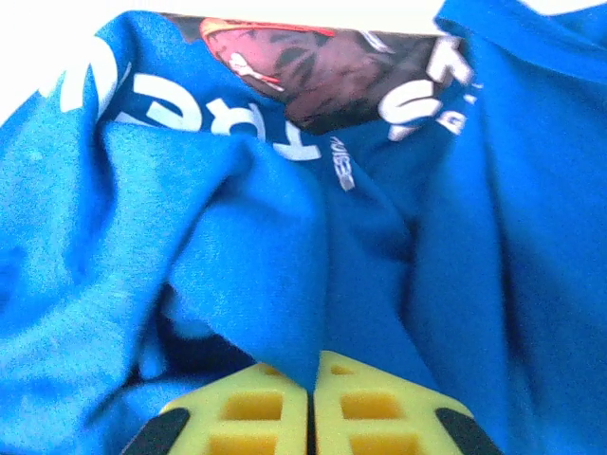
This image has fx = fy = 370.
distance from camera to the spot at pixel (237,167): 98 mm
distance from camera to the spot at pixel (24,377): 98 mm
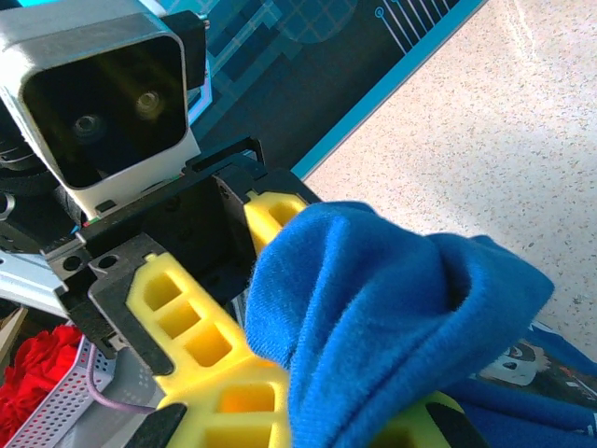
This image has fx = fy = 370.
distance from camera to the spot at pixel (437,359): 59 mm
distance from camera to the spot at pixel (76,273): 126 mm
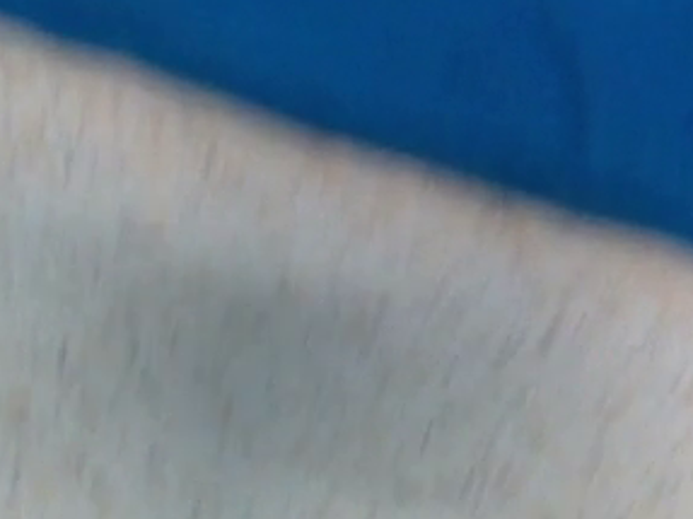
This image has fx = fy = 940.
distance from camera to the spot at pixel (109,298): 233 mm
distance from camera to the spot at pixel (20,206): 242 mm
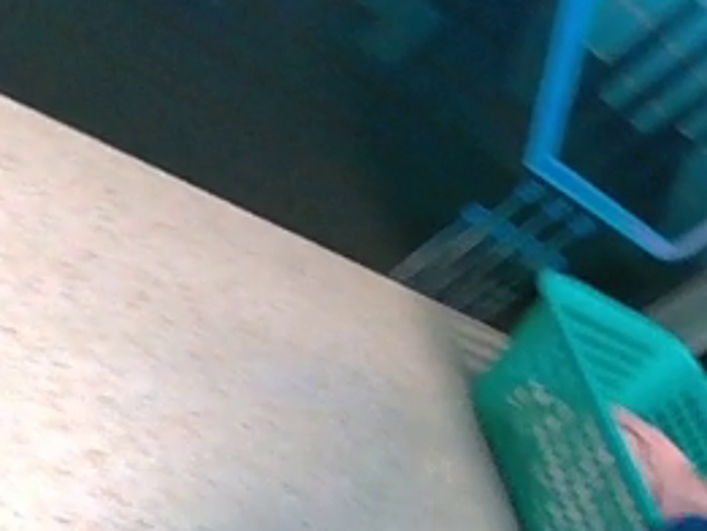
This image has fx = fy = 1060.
distance from camera to the spot at pixel (174,247): 625 mm
distance from camera to the spot at pixel (445,337): 837 mm
